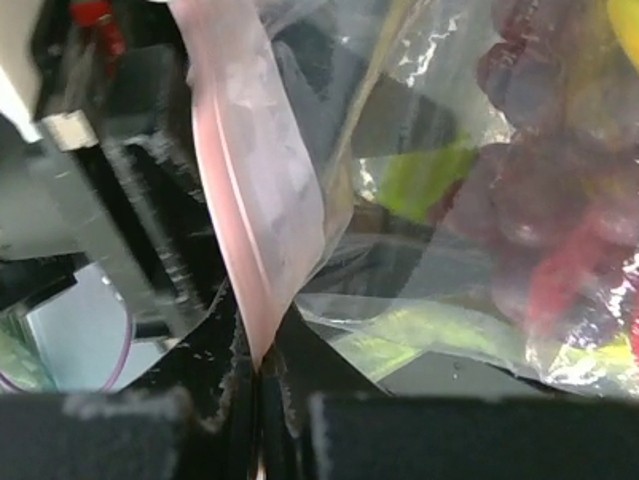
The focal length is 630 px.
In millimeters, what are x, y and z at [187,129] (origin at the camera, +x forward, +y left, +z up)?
(128, 28, 23)

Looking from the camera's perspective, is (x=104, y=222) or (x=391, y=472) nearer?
(x=391, y=472)

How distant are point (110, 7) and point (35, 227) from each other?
5.9cm

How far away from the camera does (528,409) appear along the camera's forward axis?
0.117ft

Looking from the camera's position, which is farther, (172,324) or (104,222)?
(172,324)

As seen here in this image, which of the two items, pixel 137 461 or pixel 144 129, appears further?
pixel 144 129

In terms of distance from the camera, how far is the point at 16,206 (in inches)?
5.79

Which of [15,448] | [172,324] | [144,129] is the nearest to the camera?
[15,448]

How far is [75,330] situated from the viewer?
0.77 metres

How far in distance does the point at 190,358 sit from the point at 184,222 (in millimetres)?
60

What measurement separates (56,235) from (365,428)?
0.455ft

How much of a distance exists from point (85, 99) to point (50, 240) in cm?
5.1

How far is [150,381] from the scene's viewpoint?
3.25 inches

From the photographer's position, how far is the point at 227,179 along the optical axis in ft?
0.39

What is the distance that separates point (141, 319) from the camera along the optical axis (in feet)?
0.55

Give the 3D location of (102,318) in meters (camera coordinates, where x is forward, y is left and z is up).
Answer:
(0.692, 0.245, -0.088)

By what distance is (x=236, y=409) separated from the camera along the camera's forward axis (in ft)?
0.25

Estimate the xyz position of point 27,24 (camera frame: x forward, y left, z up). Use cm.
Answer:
(11.7, 5.8, 4.3)

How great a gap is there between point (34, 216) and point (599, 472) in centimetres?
14.4

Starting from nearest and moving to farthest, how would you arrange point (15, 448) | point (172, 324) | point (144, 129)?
1. point (15, 448)
2. point (144, 129)
3. point (172, 324)

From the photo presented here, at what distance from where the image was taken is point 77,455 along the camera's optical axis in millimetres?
32

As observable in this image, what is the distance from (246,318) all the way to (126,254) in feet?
0.17

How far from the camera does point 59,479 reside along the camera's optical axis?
0.03 metres
